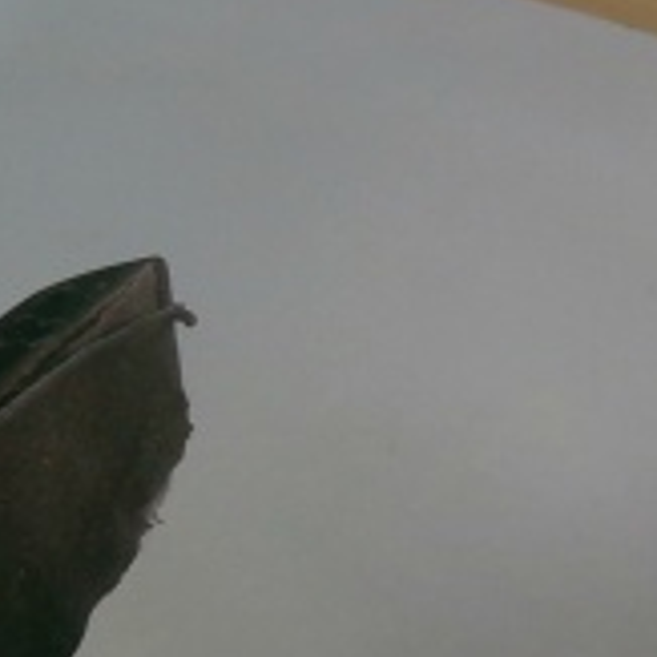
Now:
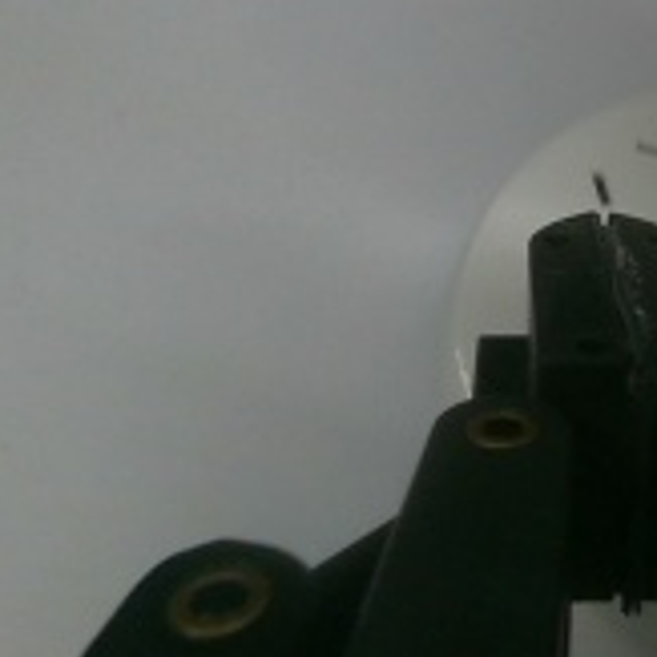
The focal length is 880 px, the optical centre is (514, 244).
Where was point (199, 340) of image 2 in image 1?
out of view
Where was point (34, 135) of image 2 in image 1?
[592, 299]
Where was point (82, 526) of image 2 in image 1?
[648, 580]
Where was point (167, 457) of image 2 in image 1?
out of view
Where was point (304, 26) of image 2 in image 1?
out of view
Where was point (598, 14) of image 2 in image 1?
out of view
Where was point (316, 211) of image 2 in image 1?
out of view
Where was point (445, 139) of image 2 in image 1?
out of view
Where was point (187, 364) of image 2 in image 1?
out of view
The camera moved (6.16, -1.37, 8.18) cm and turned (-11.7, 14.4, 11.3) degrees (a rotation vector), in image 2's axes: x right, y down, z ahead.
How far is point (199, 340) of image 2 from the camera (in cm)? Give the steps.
In image 1: out of view, so can't triangulate
Depth by eye ≈ 17.0 cm
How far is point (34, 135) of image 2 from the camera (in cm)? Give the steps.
In image 1: (592, 299)
Lens distortion: small
Without the rotation = (592, 299) rotated by (11.7, -14.4, -11.3) degrees = (361, 124)
Parallax in x = 361 - 34 = 327 px
Pixels from centre = 361 - 514 = -153 px
Depth = (focal length · move right - pixels from centre · move ahead) / parallax = (880 · 6.16 - (-153) · 8.18) / 327 = (5420.8 - (-1251.54)) / 327 = 6672.34 / 327 = 20.4 cm
